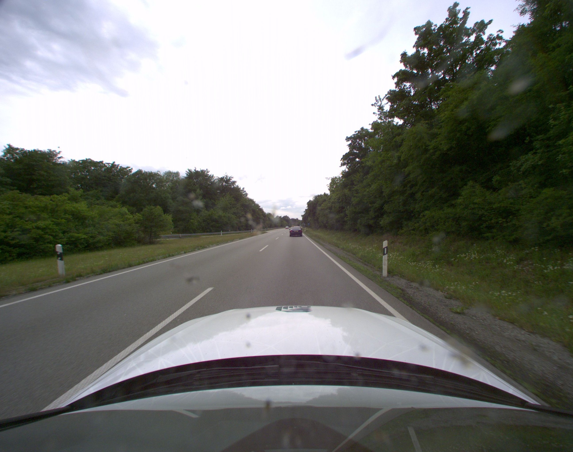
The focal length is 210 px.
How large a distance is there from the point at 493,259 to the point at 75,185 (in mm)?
73361

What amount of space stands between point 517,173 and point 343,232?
2130cm

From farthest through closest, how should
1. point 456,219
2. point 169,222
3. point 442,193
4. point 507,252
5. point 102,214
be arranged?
1. point 169,222
2. point 102,214
3. point 442,193
4. point 456,219
5. point 507,252

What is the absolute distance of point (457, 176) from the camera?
9.79m

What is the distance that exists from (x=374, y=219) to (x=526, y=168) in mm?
12602

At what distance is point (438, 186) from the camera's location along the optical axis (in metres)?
9.90

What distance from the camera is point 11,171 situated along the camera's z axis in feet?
127

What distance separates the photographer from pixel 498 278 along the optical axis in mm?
6088

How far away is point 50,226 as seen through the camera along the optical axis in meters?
15.2

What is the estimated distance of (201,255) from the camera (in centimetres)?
1194

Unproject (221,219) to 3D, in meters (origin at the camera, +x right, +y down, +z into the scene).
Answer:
(-18.83, -1.41, 58.30)

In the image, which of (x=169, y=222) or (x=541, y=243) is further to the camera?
(x=169, y=222)

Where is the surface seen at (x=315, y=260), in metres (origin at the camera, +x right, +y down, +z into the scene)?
(1.08, 1.54, 9.24)

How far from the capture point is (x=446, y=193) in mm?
11474

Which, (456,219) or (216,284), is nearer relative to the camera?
(216,284)

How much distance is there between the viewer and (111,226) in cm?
2054

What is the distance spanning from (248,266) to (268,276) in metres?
1.95

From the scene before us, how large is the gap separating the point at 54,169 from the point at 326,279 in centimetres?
6428

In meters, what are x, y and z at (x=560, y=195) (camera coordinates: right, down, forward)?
(7.25, -0.78, 5.75)

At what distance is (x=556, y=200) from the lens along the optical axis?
19.1 feet

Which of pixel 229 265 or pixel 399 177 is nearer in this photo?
pixel 229 265

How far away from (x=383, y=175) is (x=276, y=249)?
32.4ft

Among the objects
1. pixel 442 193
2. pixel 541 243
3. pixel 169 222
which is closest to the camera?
pixel 541 243
